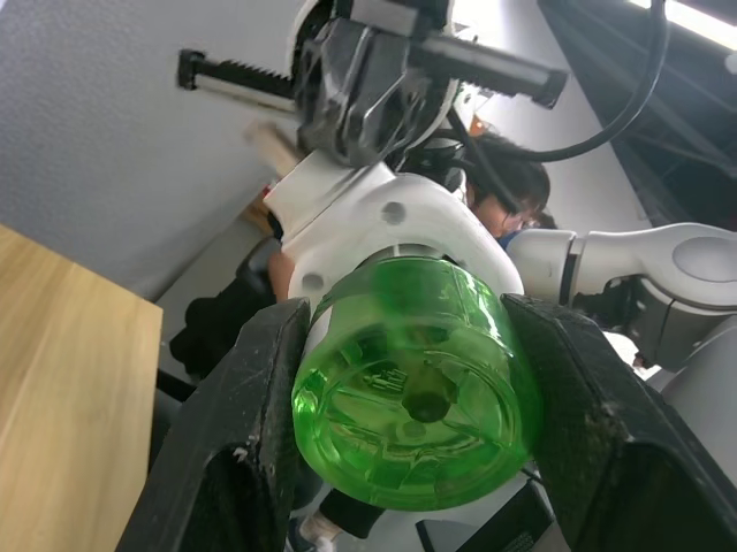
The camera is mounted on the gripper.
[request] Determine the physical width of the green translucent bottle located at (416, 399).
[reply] It's about 4.1 cm across.
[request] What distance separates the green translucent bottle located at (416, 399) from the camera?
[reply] Its depth is about 7.9 cm.
